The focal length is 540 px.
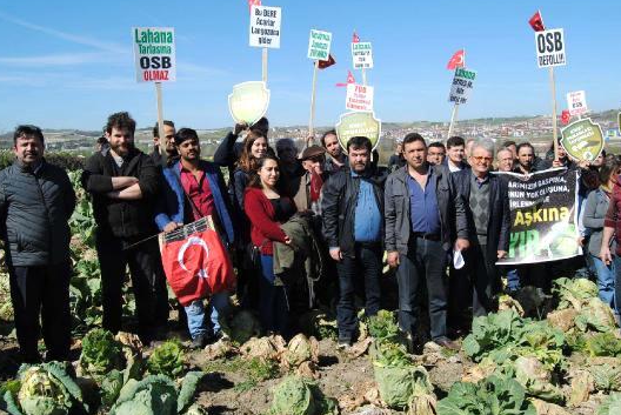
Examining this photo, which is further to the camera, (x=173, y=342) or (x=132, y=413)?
(x=173, y=342)

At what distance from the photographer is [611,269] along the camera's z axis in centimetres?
723

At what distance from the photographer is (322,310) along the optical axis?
686cm

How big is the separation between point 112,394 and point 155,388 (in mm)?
629

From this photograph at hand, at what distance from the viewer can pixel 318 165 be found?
22.1 feet

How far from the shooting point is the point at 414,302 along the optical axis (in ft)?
20.1

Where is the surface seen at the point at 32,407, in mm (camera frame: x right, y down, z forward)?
(-2164, 1556, 4270)

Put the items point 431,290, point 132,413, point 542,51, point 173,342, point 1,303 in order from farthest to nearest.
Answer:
point 542,51
point 1,303
point 431,290
point 173,342
point 132,413

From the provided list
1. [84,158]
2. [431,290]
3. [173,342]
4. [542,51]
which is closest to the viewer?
[173,342]

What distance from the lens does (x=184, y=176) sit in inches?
232

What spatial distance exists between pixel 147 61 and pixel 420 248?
4126 mm

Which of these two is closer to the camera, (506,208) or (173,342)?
(173,342)

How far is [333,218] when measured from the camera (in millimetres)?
6036

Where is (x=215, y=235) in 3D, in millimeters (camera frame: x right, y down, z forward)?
(-985, 294, 5662)

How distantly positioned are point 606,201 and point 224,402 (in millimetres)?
5436

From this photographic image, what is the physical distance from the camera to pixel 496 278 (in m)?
7.33

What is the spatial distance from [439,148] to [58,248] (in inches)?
206

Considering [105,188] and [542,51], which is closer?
[105,188]

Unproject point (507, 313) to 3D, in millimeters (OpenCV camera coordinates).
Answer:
(2102, 1129, 5732)

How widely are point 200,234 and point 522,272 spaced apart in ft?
16.5

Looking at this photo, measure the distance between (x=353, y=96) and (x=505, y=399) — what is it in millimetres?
7214

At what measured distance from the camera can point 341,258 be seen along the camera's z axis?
607 centimetres

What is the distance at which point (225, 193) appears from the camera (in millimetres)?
6123
